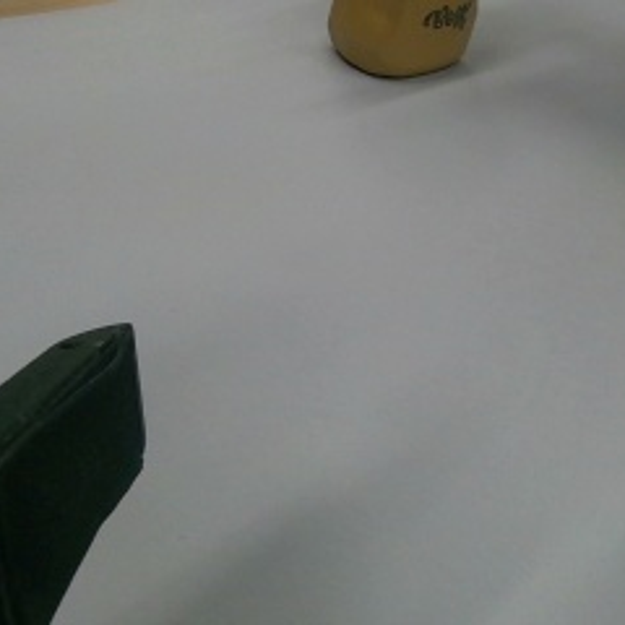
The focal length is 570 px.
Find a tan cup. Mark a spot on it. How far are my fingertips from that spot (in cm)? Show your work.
Where the fingertips would meet: pixel (387, 344), depth ≈ 11.2 cm
Tan cup: pixel (399, 37), depth ≈ 29.8 cm
Forward = object depth − fingertip depth = 29.8 − 11.2 = 18.6 cm
Right of the fingertips ≈ 2.4 cm
Down from the fingertips ≈ -15.2 cm
Distance = √(forward² + right² + down²) = √(18.6² + 2.4² + (-15.2)²) = 24.1 cm
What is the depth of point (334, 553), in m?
0.134
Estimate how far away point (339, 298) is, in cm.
19.4
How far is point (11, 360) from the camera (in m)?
0.162
